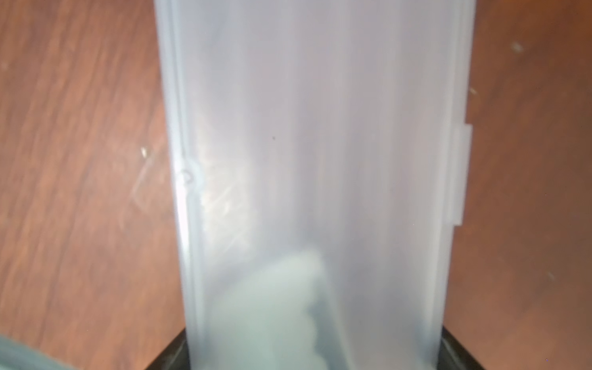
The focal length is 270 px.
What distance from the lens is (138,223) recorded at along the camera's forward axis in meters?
0.097

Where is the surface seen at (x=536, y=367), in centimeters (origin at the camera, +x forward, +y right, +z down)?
(10.7, 10.4, 7.4)

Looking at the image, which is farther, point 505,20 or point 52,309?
point 52,309

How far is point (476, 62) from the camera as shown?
0.084 metres

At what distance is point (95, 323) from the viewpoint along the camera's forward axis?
0.105m

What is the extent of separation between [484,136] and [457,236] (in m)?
0.035

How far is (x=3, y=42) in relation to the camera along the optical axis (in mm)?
88

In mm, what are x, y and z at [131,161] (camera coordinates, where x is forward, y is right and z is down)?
(93, -54, -7)

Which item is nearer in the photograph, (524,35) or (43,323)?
(524,35)

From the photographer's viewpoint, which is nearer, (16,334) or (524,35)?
(524,35)

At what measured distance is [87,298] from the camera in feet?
0.338

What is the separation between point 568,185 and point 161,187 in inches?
5.77

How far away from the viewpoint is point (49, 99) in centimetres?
9.0

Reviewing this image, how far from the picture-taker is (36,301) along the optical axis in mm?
104

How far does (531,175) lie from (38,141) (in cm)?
16.9

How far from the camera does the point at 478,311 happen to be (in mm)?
101

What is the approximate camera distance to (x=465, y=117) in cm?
8.7

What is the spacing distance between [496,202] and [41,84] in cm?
15.7

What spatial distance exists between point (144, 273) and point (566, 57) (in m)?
0.162

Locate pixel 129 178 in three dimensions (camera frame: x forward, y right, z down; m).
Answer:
(0.094, -0.055, -0.002)
